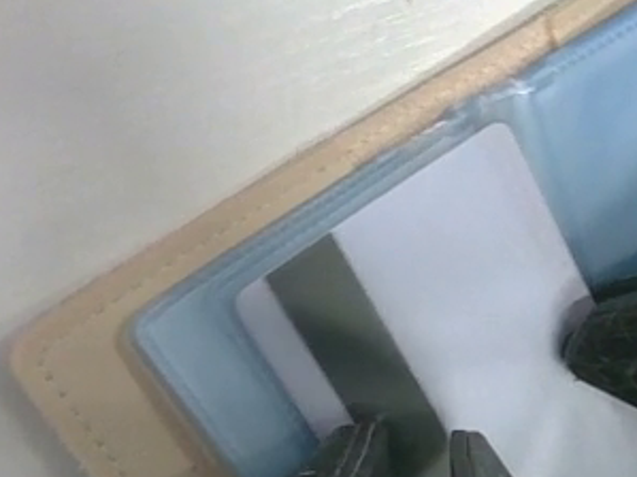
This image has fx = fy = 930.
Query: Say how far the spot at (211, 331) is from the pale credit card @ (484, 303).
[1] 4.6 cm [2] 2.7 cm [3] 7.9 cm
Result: [1] 4.6 cm
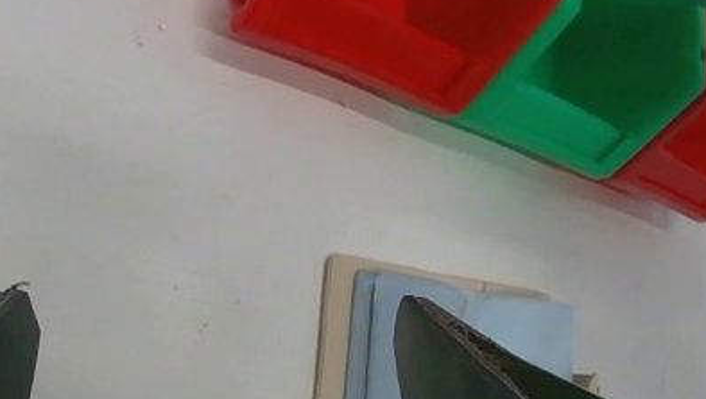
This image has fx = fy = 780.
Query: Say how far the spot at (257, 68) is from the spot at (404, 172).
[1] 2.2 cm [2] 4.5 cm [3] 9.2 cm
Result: [3] 9.2 cm
